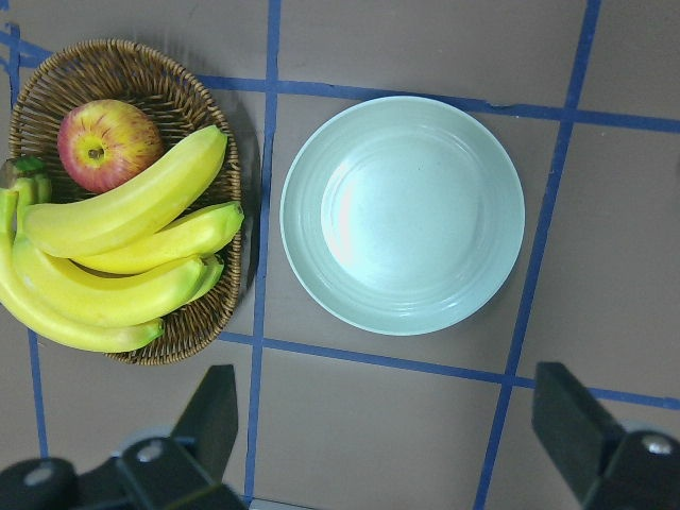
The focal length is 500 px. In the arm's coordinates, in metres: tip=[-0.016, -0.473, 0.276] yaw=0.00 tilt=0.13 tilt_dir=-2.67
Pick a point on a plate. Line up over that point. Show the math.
Plate: pixel (402, 211)
Going straight down, the gripper lands at: (405, 215)
Error right in the image ≈ -0.003 m
Error up in the image ≈ 0.003 m
Image right, in the arm's axes = (cos(yaw), sin(yaw)) = (cos(0.00), sin(0.00)) = (1.000, 0.000)
Image up, in the arm's axes = (-sin(yaw), cos(yaw)) = (0.000, 1.000)
Move = error right × image right + error up × image up = -0.003 × (1.000, 0.000) + 0.003 × (0.000, 1.000) = (-0.003, 0.003) m
New position = tip + move = (-0.016, -0.473) + (-0.003, 0.003) = (-0.019, -0.470) m
Length of the move = √((-0.003)² + 0.003²) = 0.004 m
Lined up before the move (within 0.02 m)? 0.004 < 0.02, so yes
